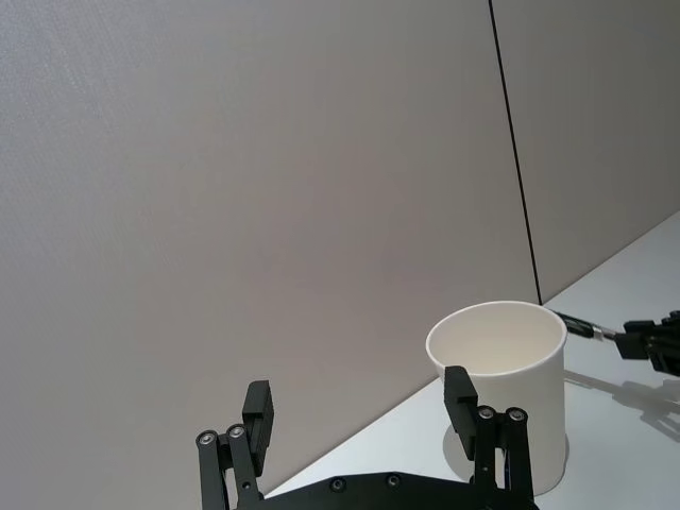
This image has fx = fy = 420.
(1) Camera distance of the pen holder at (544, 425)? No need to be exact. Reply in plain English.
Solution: From the viewpoint of this photo, the pen holder at (544, 425) is 0.26 metres away.
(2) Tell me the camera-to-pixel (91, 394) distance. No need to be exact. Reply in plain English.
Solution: Relative to the camera, pixel (91, 394) sits at a depth of 0.28 metres.
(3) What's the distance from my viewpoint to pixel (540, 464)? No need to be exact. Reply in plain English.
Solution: The camera sees pixel (540, 464) at a depth of 0.27 metres.
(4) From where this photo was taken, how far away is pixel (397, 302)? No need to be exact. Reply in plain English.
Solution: Looking through the camera, pixel (397, 302) is about 0.40 metres away.
